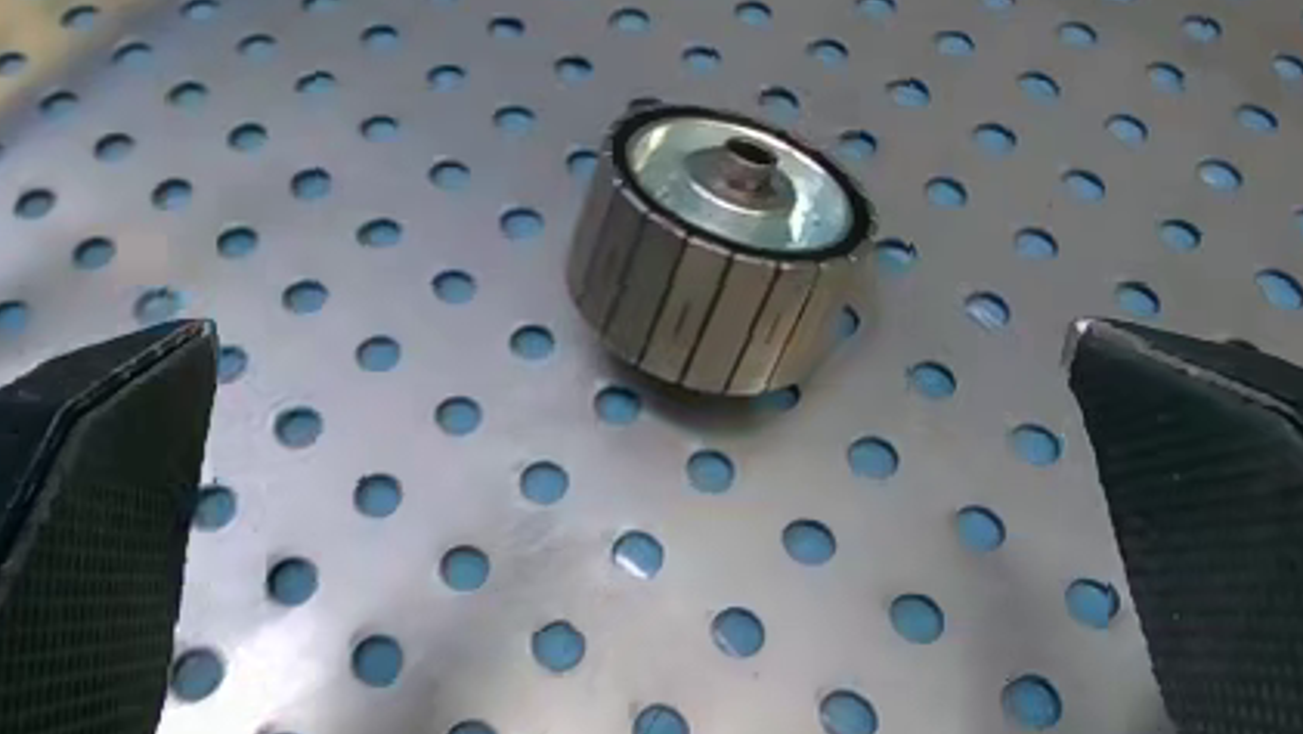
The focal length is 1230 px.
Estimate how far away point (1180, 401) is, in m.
0.085
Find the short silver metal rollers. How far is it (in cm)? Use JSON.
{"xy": [716, 261], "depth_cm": 15.3}
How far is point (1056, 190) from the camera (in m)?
0.190
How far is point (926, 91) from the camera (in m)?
0.206
